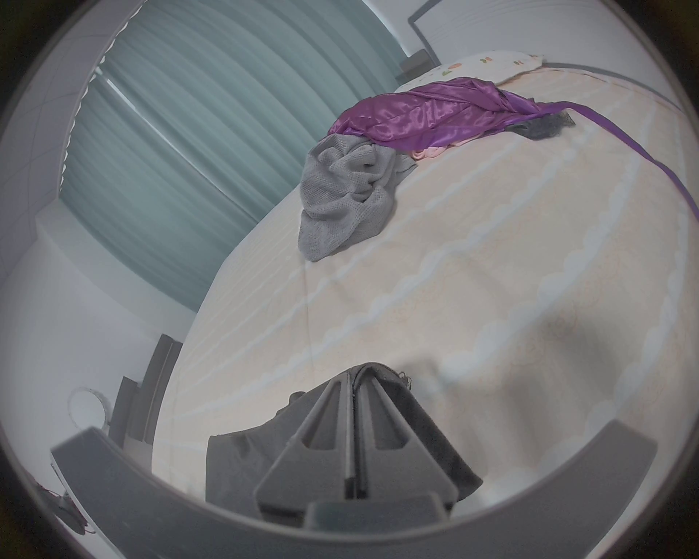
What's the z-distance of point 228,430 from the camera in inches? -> ~7.4 in
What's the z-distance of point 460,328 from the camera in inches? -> ~4.3 in
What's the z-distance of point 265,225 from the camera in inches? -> ~35.3 in
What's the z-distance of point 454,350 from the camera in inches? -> ~4.1 in
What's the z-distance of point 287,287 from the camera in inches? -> ~11.8 in
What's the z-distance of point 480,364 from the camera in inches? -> ~3.6 in
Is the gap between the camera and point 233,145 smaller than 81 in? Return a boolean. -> true
